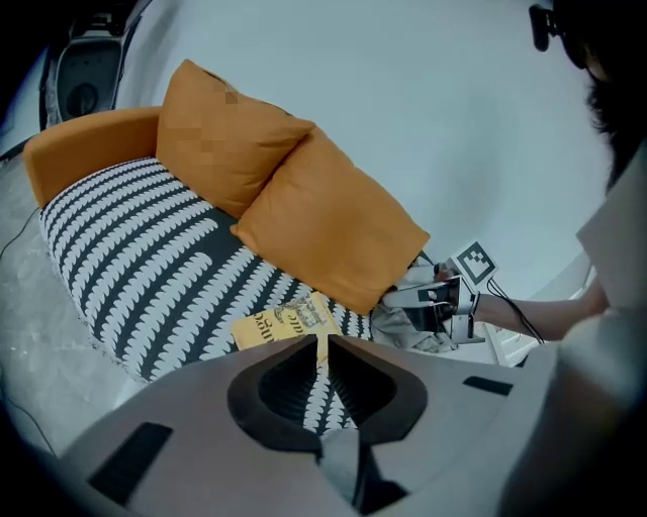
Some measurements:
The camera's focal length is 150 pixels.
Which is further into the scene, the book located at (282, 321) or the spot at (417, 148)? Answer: The spot at (417, 148)
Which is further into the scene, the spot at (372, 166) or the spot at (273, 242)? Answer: The spot at (372, 166)
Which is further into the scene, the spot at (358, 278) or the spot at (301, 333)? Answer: The spot at (358, 278)
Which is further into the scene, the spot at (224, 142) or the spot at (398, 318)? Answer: The spot at (398, 318)
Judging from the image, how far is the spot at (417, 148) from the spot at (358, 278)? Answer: 0.464 m
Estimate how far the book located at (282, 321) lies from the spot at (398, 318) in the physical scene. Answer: 0.398 m
